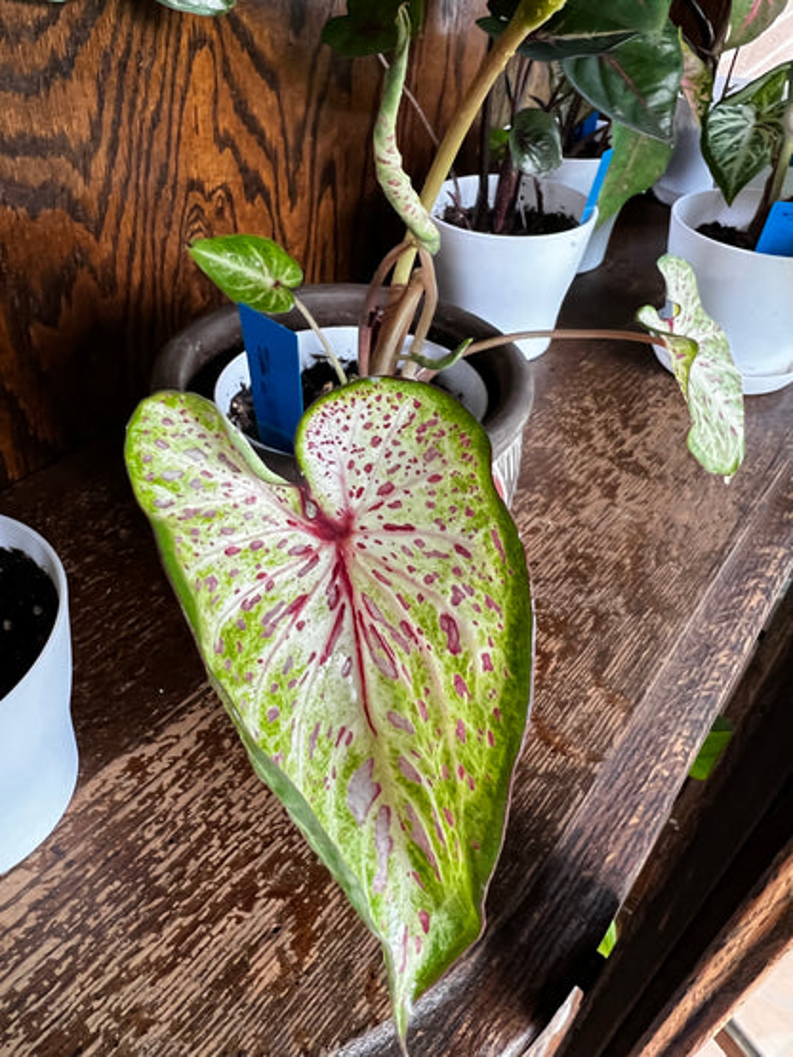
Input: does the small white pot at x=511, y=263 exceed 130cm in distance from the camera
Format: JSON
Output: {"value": false}
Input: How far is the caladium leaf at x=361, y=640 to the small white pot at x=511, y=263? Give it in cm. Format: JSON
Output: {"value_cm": 31.0}
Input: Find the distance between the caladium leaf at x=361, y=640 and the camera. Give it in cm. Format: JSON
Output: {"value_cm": 42.9}
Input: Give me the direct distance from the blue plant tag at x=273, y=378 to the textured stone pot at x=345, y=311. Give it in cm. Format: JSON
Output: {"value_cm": 8.4}
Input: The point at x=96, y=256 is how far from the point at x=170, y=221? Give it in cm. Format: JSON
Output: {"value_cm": 4.7}
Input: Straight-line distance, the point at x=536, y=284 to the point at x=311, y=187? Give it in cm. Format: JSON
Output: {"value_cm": 13.6}
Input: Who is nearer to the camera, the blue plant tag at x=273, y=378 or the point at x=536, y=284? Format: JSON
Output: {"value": "blue plant tag at x=273, y=378"}
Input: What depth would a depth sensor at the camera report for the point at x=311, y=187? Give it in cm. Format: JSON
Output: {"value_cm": 67.7}
